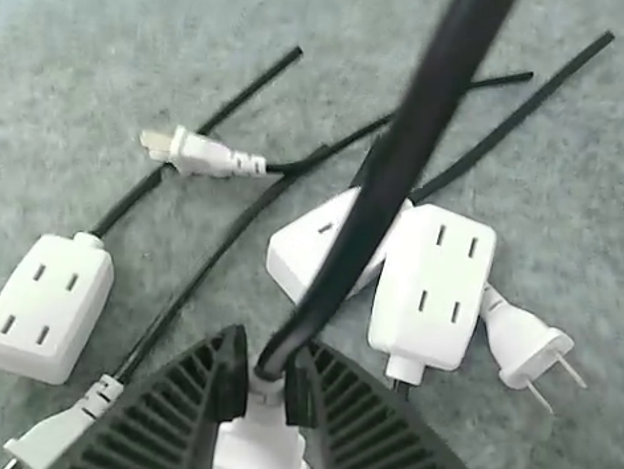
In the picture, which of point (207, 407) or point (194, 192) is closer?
point (207, 407)

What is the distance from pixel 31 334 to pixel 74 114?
142mm

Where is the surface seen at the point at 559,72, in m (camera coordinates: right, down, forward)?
(0.112, -0.073, 0.274)

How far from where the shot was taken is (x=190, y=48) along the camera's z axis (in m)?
0.32

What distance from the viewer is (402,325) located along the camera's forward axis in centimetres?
18.9

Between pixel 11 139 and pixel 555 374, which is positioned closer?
pixel 555 374

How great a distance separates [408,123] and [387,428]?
0.168ft

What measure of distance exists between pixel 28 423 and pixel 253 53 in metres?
0.20

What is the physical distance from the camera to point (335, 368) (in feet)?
0.38

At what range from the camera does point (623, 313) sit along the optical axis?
0.21 m

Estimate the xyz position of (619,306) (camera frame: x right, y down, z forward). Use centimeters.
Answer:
(10.7, 2.5, 20.9)

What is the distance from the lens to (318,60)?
0.995 feet

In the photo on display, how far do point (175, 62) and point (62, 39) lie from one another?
2.99 inches

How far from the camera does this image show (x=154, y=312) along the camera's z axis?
0.767 feet

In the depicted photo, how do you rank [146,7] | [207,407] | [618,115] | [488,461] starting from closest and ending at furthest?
[207,407] < [488,461] < [618,115] < [146,7]

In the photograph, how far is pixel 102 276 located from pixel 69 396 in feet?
0.15

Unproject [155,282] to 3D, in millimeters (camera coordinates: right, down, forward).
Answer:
(-63, 20, 241)

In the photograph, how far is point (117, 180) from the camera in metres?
0.28

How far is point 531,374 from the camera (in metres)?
0.19

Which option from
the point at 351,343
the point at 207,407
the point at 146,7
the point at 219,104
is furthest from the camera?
the point at 146,7

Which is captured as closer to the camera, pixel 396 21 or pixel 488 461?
pixel 488 461

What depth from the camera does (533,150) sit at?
253 millimetres

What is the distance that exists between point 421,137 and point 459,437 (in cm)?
14.2
